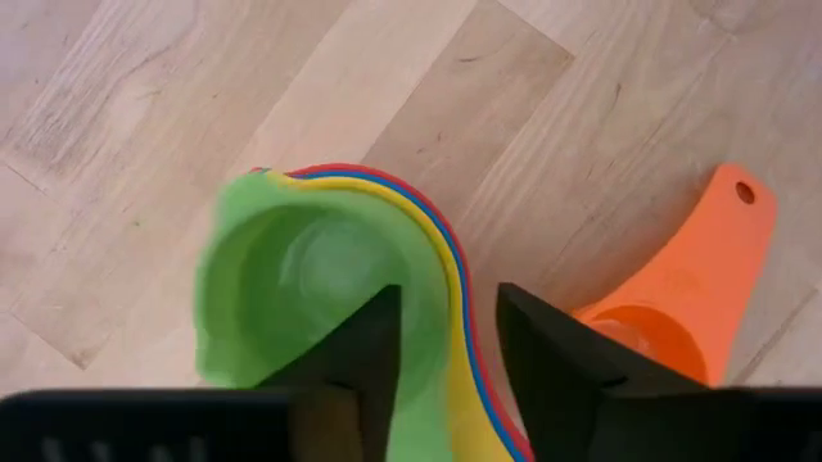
The lateral offset of the orange cup located at <681, 289> from the gripper fingertips is 9 cm right.
In the pointing direction, the distance still to close between the jaws and the orange cup located at <681, 289> is 4 cm.
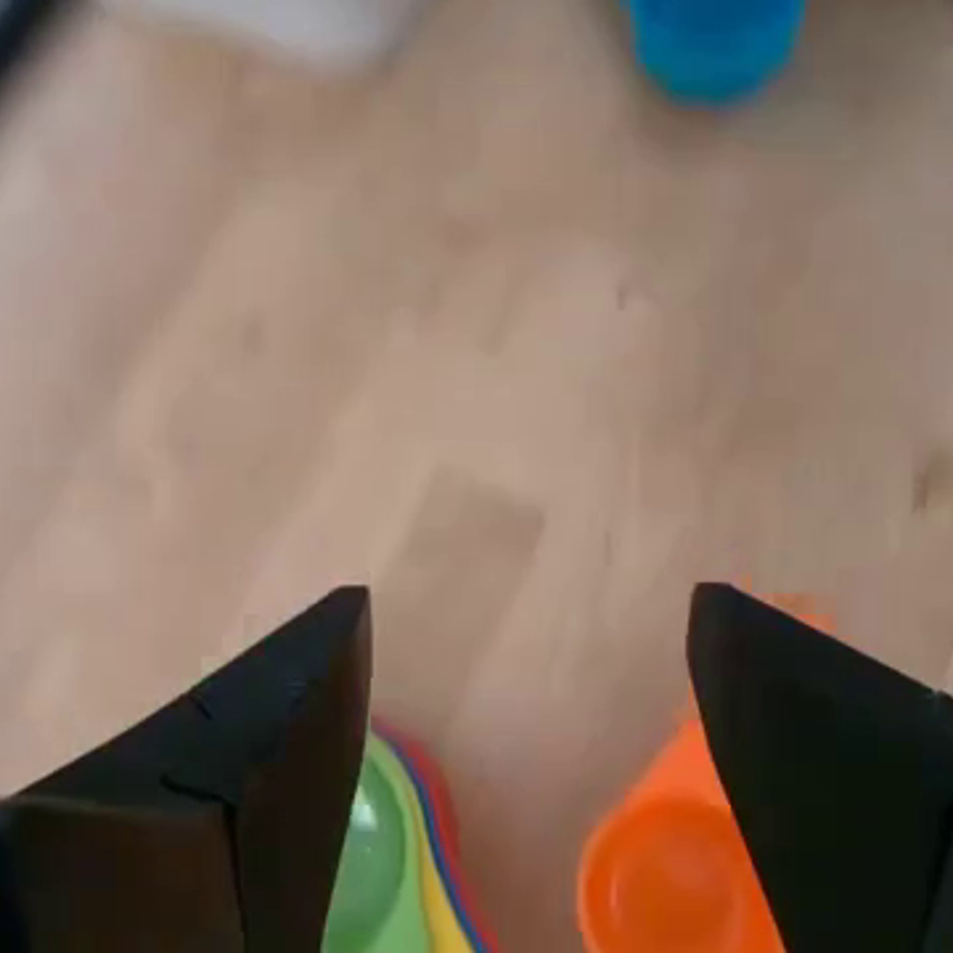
The lateral offset of the orange cup located at <671, 861> from the gripper fingertips is 5 cm right.
In the pointing direction, the distance still to close between the jaws and the orange cup located at <671, 861> is 11 cm.
